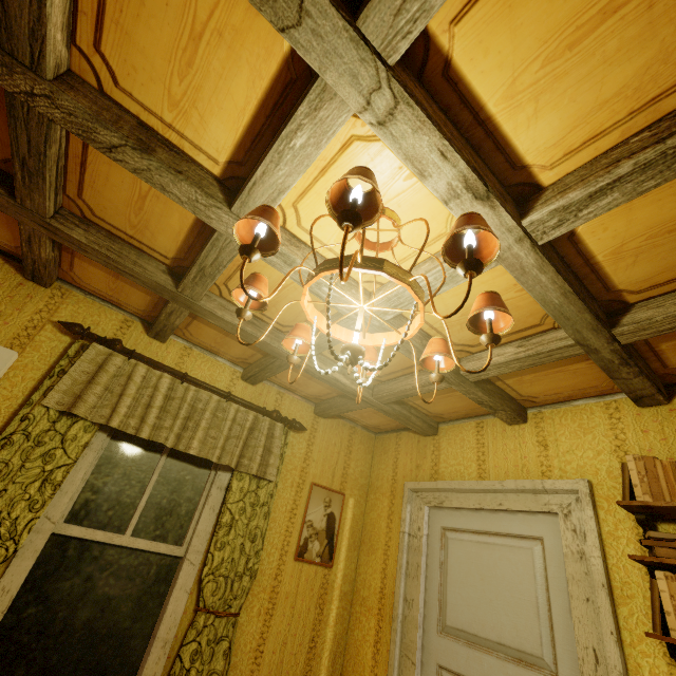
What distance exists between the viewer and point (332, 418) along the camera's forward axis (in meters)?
3.64

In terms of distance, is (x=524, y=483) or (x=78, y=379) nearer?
(x=78, y=379)

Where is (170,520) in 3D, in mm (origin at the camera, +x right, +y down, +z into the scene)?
(-1252, 1362, 2527)

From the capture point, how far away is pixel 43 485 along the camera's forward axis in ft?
6.59

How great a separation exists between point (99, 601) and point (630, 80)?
358 centimetres

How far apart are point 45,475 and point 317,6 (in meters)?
2.65

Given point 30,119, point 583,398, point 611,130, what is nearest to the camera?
point 611,130

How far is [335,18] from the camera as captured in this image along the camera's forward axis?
889 mm

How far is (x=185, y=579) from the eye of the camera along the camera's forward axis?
2.38 m

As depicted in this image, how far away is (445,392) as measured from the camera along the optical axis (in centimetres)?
278

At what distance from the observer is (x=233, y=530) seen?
257 centimetres

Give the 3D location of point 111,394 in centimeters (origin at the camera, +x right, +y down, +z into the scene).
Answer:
(-156, 39, 233)

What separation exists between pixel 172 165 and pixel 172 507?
2.38 meters

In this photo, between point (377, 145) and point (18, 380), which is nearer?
point (377, 145)

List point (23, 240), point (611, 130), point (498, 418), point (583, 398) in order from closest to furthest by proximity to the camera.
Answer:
point (611, 130), point (23, 240), point (583, 398), point (498, 418)

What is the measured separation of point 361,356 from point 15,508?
2.23m

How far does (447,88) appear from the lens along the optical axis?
1.07 meters

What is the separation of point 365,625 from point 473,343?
261cm

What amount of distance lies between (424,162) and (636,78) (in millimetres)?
604

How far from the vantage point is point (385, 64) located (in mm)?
953

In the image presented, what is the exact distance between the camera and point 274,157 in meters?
1.26

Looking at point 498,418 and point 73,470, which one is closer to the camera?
point 73,470

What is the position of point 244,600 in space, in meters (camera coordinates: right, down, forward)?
(-0.70, 1.95, 2.51)
